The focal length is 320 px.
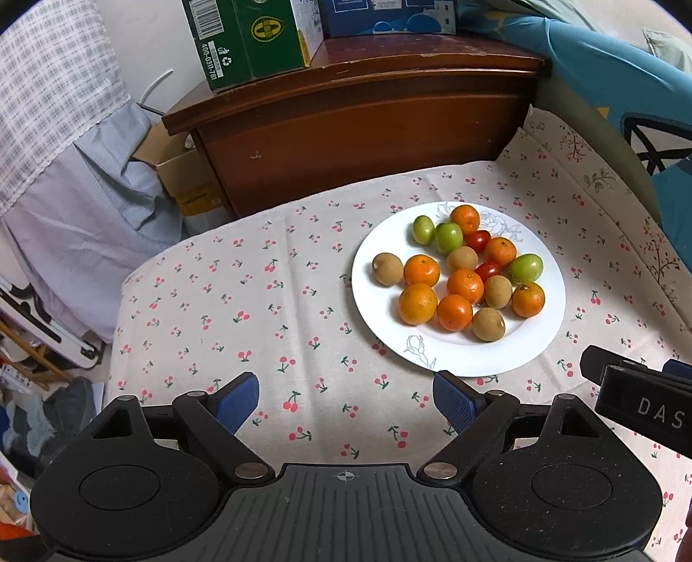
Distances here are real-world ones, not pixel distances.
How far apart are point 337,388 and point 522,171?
36.2cm

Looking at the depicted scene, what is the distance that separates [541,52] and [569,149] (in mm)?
146

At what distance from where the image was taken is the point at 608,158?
0.236 meters

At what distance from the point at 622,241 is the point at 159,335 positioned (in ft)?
1.677

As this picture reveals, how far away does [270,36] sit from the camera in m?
0.244

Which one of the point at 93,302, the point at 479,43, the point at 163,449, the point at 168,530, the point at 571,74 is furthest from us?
the point at 93,302

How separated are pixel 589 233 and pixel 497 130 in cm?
19.0

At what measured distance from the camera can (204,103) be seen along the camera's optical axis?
290 mm

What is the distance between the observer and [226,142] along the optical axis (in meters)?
0.349

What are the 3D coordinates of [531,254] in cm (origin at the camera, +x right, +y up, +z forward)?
(17.0, 4.1, 26.3)

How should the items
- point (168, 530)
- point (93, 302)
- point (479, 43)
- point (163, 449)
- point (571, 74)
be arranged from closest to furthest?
point (168, 530) < point (163, 449) < point (571, 74) < point (479, 43) < point (93, 302)

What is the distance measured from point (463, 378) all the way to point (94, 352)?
0.931 m

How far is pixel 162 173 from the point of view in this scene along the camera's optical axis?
478 millimetres

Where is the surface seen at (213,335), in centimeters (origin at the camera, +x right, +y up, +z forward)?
(-13.4, -3.6, 30.0)

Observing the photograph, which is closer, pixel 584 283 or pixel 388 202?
pixel 584 283

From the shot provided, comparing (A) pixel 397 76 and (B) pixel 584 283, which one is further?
(A) pixel 397 76

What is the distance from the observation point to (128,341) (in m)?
0.310

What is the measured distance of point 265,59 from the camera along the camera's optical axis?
26.6cm

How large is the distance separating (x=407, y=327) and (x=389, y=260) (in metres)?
0.061

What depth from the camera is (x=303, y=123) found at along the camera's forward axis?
1.130 ft

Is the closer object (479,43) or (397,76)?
(397,76)

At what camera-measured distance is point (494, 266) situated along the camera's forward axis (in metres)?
0.273

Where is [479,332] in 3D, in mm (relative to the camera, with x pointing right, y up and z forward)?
(105, -26, 241)
